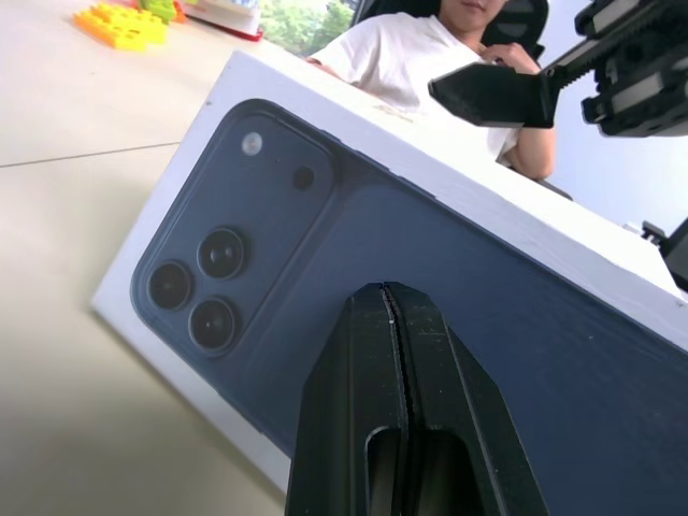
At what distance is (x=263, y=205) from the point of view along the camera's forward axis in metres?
0.122

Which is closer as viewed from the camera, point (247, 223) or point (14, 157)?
point (247, 223)

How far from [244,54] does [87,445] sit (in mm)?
119

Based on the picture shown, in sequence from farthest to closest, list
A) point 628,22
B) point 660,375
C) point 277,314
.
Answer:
point 628,22 → point 277,314 → point 660,375

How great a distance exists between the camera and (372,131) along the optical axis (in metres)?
0.112

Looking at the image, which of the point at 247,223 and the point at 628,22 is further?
the point at 628,22

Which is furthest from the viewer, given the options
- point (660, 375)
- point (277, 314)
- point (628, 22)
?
point (628, 22)

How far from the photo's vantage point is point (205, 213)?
0.127 m

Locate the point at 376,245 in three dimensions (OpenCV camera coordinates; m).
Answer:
(0.009, -0.004, 0.111)

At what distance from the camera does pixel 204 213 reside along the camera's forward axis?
12.8cm

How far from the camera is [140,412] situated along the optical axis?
0.124 m

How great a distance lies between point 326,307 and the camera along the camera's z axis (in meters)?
0.115

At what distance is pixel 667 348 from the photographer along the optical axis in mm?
90

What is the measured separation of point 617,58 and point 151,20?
1.333 ft

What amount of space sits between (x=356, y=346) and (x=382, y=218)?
0.049m

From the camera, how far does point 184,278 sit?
0.129m

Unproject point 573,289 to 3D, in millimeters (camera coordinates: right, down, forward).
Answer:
(52, 7, 96)

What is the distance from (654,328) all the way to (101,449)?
140 millimetres

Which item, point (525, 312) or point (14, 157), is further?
point (14, 157)

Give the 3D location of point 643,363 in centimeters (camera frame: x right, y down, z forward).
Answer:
(6.6, 2.3, 9.2)

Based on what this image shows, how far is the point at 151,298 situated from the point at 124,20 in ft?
1.149

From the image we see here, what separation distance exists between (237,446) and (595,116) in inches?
7.55

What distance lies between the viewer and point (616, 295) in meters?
0.093
